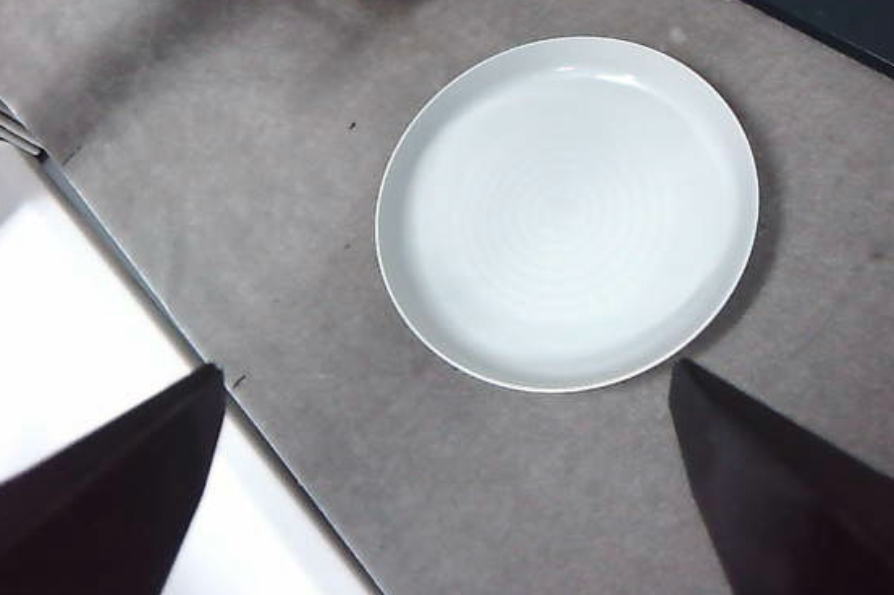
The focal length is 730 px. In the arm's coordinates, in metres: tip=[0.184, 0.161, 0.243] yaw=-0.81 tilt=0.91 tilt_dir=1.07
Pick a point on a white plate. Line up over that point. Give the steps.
White plate: pixel (568, 214)
Spot straight below the gripper: (630, 511)
Error right in the image ~ -0.015 m
Error up in the image ~ 0.135 m
Image right, in the arm's axes = (cos(yaw), sin(yaw)) = (cos(-0.81), sin(-0.81)) = (0.689, -0.724)
Image up, in the arm's axes = (-sin(yaw), cos(yaw)) = (0.724, 0.689)
Move = error right * image right + error up * image up = -0.015 * (0.689, -0.724) + 0.135 * (0.724, 0.689) = (0.087, 0.104) m
Goal = tip + move = (0.184, 0.161) + (0.087, 0.104) = (0.271, 0.265) m
Distance to move = sqrt(0.087**2 + 0.104**2) = 0.136 m
Lined up already (within 0.02 m)? 0.136 >= 0.02, so no
